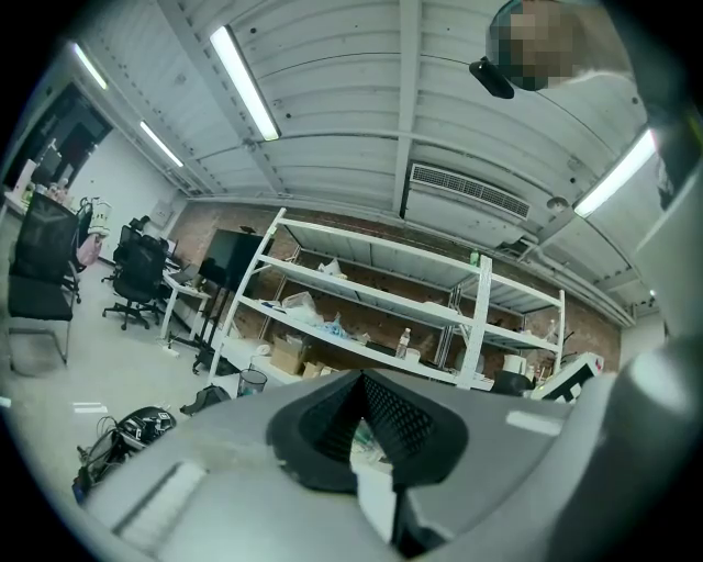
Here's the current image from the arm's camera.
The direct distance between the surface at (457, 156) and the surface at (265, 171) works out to 7.8 ft.
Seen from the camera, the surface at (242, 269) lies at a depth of 5.2 ft.
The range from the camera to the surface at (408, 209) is 5.5 ft.
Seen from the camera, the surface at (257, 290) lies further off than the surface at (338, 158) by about 1.0 ft.
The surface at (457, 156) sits 3.8 ft from the camera.
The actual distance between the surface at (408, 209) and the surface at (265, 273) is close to 6.3 ft.
